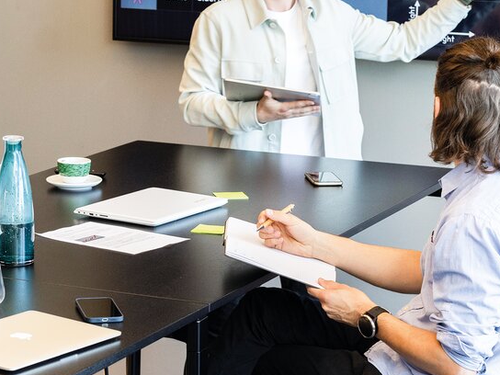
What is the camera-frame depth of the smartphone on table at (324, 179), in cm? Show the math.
Opposite edges: (305, 179), (340, 179)
Physical size across the view: about 11.3 cm
Size in the image = 340 - 305 = 35 px
Focal length: about 1250 px
Distance = focal length * physical size / size in the image = 1250 * 11.3 / 35 = 403.6 cm
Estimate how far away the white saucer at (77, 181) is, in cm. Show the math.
Opposite edges: (46, 181), (102, 180)
Physical size across the view: about 17.9 cm
Size in the image = sqrt((102 - 46)^2 + (181 - 180)^2) = 56 px
Distance = focal length * physical size / size in the image = 1250 * 17.9 / 56 = 399.6 cm
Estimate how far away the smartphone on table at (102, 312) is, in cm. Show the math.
Opposite edges: (77, 311), (121, 310)
Physical size across the view: about 9.2 cm
Size in the image = sqrt((121 - 77)^2 + (311 - 310)^2) = 44 px
Distance = focal length * physical size / size in the image = 1250 * 9.2 / 44 = 261.4 cm
